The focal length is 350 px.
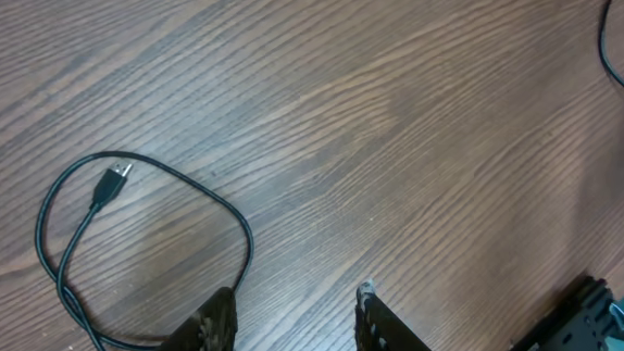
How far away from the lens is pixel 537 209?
43.2 cm

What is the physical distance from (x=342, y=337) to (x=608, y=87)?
18.57 inches

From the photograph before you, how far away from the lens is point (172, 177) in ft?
1.007

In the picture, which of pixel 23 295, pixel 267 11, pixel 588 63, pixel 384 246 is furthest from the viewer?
pixel 588 63

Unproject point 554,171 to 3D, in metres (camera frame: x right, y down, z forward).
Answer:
(0.300, -0.005, 0.443)

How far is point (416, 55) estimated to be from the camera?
0.388 meters

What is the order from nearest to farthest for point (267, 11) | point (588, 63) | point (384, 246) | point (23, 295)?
point (23, 295) < point (267, 11) < point (384, 246) < point (588, 63)

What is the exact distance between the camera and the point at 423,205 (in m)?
0.383

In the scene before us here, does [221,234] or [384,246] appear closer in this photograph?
[221,234]

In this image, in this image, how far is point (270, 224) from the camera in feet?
1.088

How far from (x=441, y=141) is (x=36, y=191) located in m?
0.387

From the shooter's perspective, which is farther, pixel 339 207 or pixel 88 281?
pixel 339 207

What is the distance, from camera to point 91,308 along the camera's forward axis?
283mm

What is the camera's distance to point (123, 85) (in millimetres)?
298

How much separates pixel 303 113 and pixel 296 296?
0.177m

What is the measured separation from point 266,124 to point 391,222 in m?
0.163

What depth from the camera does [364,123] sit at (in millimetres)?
366

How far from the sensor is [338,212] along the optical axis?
35.3 centimetres

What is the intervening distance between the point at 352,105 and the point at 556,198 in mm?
290

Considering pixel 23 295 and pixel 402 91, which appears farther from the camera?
pixel 402 91

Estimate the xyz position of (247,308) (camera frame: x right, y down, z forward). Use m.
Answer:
(-0.060, 0.123, 0.322)

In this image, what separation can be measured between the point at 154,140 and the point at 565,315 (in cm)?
48.9

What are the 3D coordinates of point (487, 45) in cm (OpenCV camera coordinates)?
(20.4, -15.2, 41.8)
